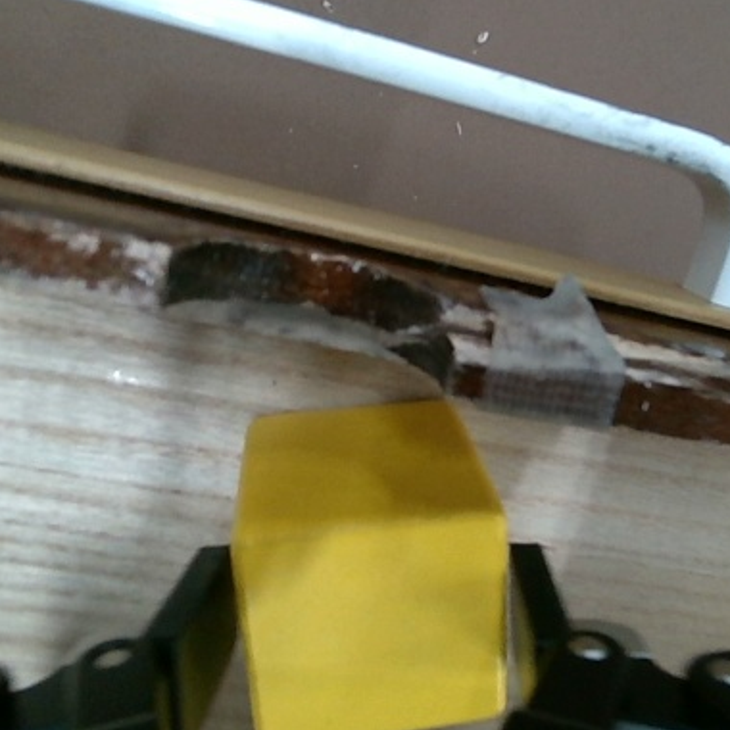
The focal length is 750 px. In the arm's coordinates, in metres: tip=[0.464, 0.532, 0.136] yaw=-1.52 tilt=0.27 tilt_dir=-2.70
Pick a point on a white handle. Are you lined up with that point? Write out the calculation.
White handle: pixel (302, 25)
Going straight down, the gripper lands at: (370, 577)
Gap right in the picture ≈ -0.007 m
Gap up in the picture ≈ 0.114 m
Picture right, in the arm's axes = (cos(yaw), sin(yaw)) = (cos(-1.52), sin(-1.52)) = (0.051, -0.999)
Picture up, in the arm's axes = (-sin(yaw), cos(yaw)) = (0.999, 0.051)
Move = gap right · picture right + gap up · picture up = -0.007 · (0.051, -0.999) + 0.114 · (0.999, 0.051) = (0.114, 0.013) m
Goal = tip + move = (0.464, 0.532) + (0.114, 0.013) = (0.578, 0.545) m
Length of the move = √(0.114² + 0.013²) = 0.115 m
Lined up (within 0.02 m)? 0.115 ≥ 0.02, so no
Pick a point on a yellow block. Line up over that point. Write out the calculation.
Yellow block: pixel (367, 581)
Going straight down, the gripper lands at: (370, 577)
Gap right in the picture ≈ -0.002 m
Gap up in the picture ≈ 0.022 m
Picture right, in the arm's axes = (cos(yaw), sin(yaw)) = (cos(-1.52), sin(-1.52)) = (0.051, -0.999)
Picture up, in the arm's axes = (-sin(yaw), cos(yaw)) = (0.999, 0.051)
Move = gap right · picture right + gap up · picture up = -0.002 · (0.051, -0.999) + 0.022 · (0.999, 0.051) = (0.022, 0.003) m
Goal = tip + move = (0.464, 0.532) + (0.022, 0.003) = (0.486, 0.535) m
Length of the move = √(0.022² + 0.003²) = 0.022 m
Lined up before the move (within 0.02 m)? 0.022 ≥ 0.02, so no
